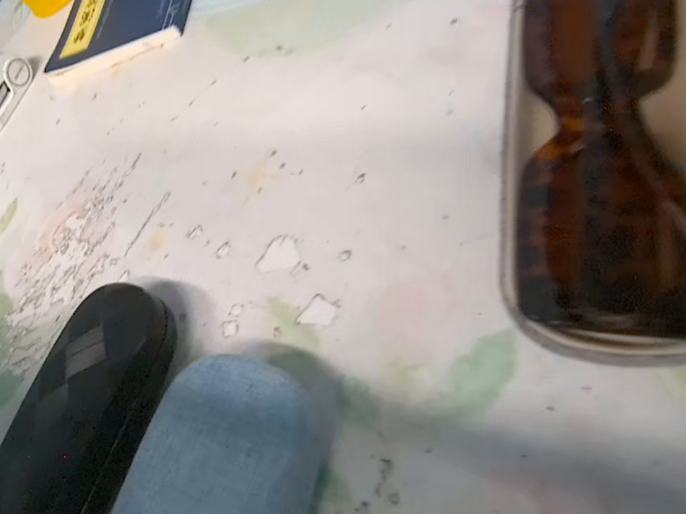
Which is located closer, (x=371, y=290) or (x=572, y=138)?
(x=572, y=138)

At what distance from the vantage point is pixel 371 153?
0.931 feet

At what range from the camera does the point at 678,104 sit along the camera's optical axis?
21.6 cm

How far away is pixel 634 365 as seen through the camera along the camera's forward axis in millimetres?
193

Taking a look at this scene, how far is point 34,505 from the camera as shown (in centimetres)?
21.4

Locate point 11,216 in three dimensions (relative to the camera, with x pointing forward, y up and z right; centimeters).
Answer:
(38.6, 2.8, -23.7)

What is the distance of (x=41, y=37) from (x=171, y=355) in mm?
388

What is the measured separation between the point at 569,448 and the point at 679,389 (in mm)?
31

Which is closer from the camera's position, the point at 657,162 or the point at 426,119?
the point at 657,162

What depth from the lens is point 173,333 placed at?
0.26 metres

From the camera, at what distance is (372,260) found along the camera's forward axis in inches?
10.14

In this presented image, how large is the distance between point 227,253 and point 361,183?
6.9 centimetres

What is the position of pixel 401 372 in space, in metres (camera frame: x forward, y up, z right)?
(0.230, -0.039, 0.018)

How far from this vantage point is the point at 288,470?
19.6 centimetres

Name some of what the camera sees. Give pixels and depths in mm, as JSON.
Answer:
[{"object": "glossy black hard case", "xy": [78, 435], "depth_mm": 225}]

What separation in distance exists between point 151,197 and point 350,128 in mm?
119

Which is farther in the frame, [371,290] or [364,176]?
[364,176]

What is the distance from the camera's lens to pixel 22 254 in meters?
0.36
